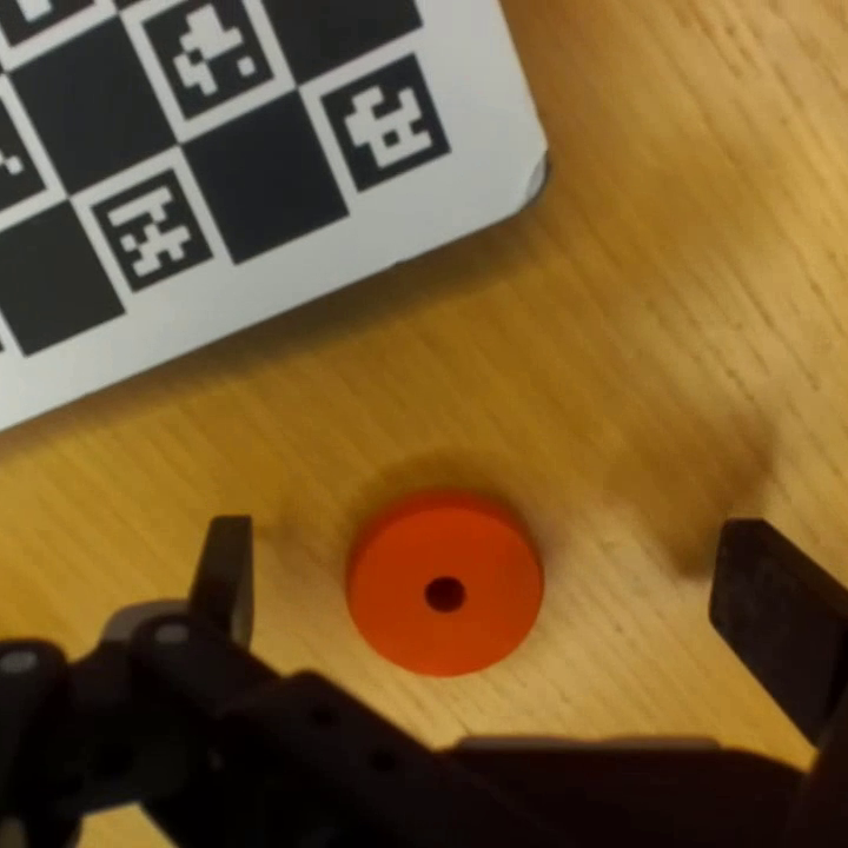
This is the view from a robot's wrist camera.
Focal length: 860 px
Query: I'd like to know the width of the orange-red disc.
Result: 3.6 centimeters wide.
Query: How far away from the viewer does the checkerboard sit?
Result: About 14.0 centimeters.
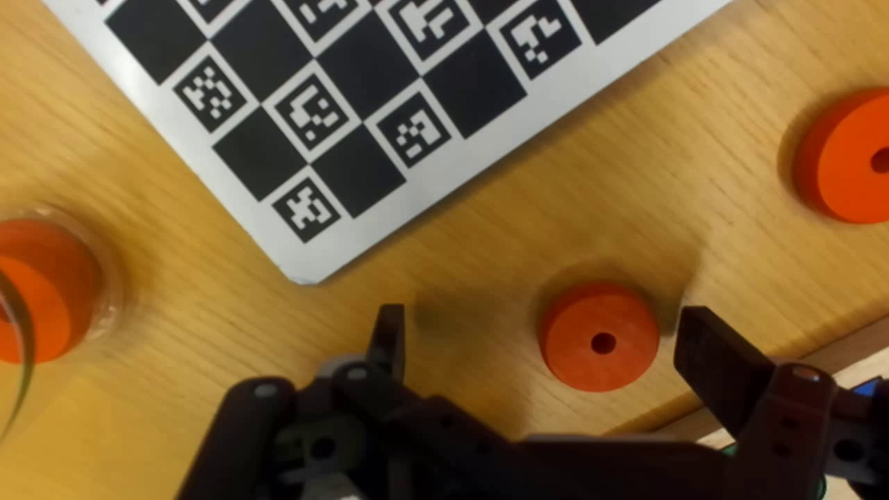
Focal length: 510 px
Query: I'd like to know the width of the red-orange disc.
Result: 3.8 centimeters wide.
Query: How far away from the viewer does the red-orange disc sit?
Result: About 16.3 centimeters.
